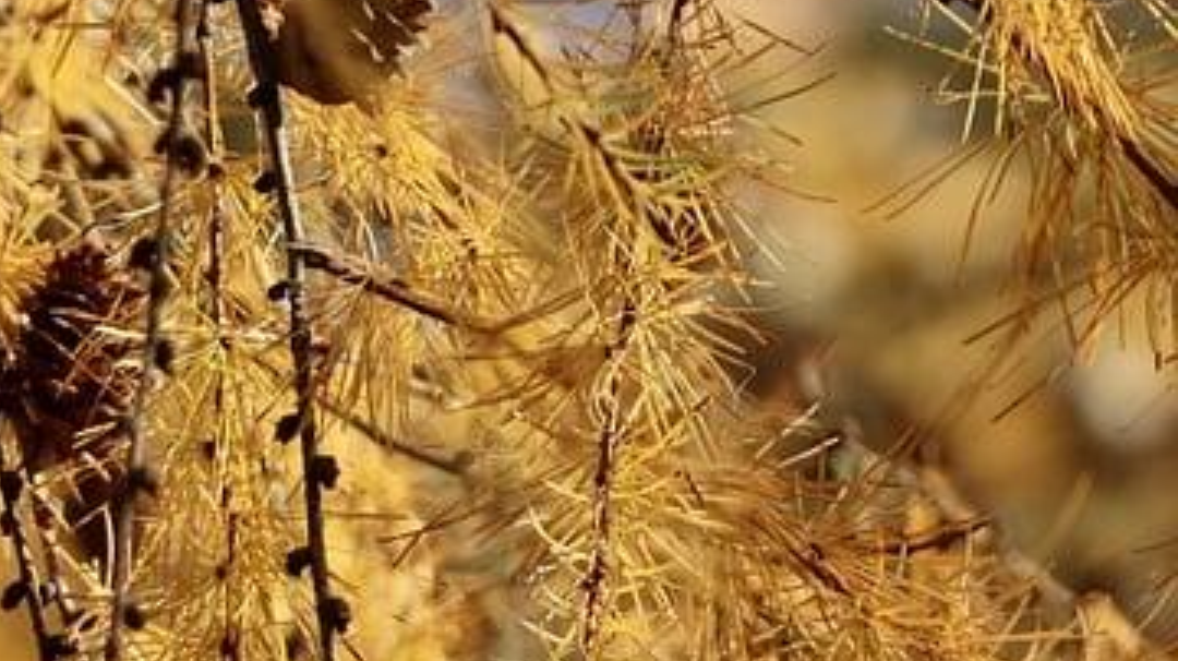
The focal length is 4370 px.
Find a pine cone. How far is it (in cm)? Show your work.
Location: (73, 355)
Opposite edges: (53, 459), (93, 240)
Size in pixels = sqrt((93 - 53)**2 + (459 - 240)**2) = 223 px
Physical size ~ 3.3 cm
Depth = focal length * physical size / size in pixels = 4370 * 3.3 / 223 = 64.7 cm
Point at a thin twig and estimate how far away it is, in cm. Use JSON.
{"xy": [161, 263], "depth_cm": 55.7}
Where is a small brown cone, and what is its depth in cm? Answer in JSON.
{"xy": [355, 21], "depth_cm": 61.3}
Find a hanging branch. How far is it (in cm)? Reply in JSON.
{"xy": [620, 348], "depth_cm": 61.2}
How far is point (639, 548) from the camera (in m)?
0.63
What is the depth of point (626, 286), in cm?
62.0
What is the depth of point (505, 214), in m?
0.64
